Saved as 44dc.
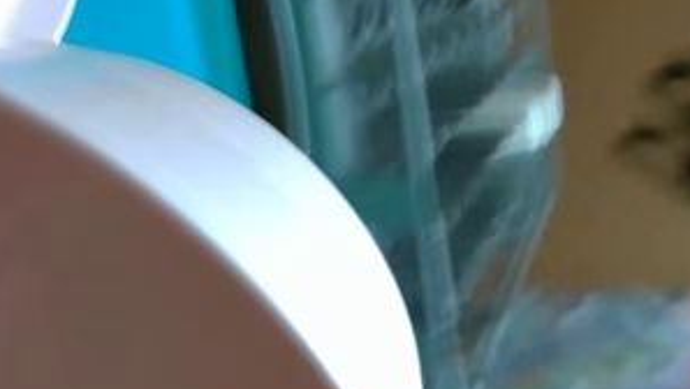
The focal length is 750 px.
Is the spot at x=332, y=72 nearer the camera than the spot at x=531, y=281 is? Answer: Yes
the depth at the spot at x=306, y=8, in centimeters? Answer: 40.7 cm
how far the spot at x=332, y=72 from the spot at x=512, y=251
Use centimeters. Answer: 32.1 cm
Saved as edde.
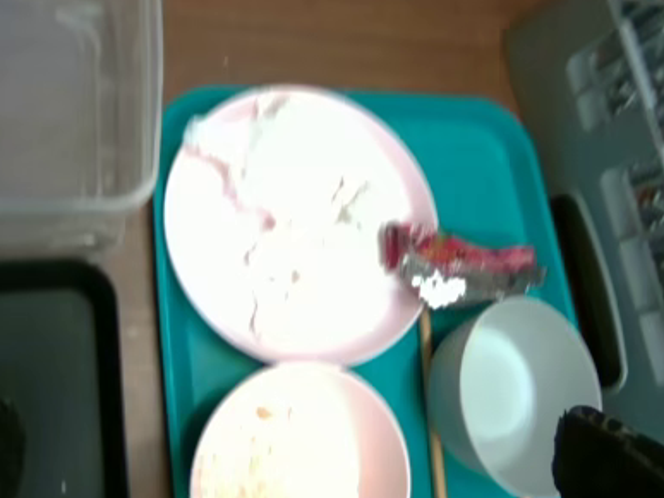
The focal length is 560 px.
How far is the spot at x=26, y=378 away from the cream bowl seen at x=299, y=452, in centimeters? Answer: 15.5 cm
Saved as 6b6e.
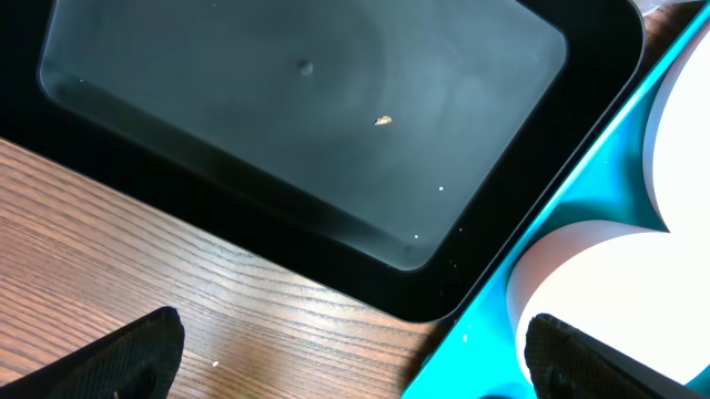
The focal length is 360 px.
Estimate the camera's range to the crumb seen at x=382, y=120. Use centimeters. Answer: 20.3 cm
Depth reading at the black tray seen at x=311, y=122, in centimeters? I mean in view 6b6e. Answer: 20.3 cm
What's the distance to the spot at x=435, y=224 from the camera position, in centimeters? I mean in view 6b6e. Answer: 22.6 cm
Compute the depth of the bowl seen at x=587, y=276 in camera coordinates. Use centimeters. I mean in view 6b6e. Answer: 18.5 cm
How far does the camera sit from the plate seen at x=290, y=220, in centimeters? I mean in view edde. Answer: 36.5 cm
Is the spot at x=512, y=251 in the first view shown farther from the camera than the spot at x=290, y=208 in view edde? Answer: Yes
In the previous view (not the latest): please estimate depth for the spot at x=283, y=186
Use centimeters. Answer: 37.0 cm
